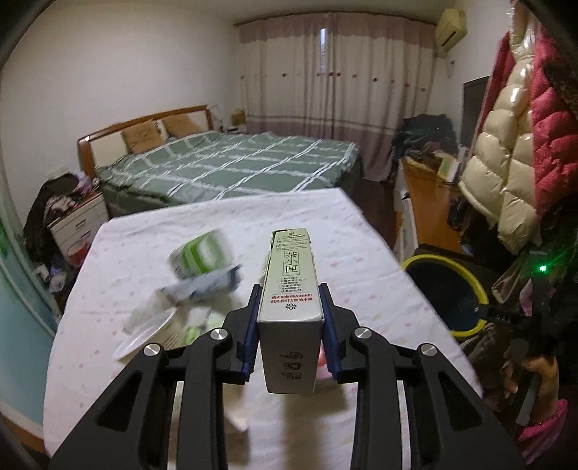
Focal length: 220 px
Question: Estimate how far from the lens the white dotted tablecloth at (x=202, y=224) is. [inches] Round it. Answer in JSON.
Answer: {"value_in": 18}

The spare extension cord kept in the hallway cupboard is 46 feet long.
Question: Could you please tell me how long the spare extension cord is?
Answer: The spare extension cord is 46 feet long.

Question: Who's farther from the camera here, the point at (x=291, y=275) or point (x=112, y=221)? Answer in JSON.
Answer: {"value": "point (x=112, y=221)"}

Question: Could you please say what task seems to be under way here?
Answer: A gripper seems to be picking up or holding a carton above a table.

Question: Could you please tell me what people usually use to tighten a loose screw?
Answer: A screwdriver

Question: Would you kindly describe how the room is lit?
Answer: Bright and fairly even

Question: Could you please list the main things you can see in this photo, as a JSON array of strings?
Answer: ["gripper", "carton", "table", "patterned tablecloth", "bed", "pillows", "curtains", "air conditioner", "round black container with a yellow rim", "red and cream padded covers"]

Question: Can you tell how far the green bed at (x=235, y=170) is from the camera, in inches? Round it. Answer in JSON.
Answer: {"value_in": 53}

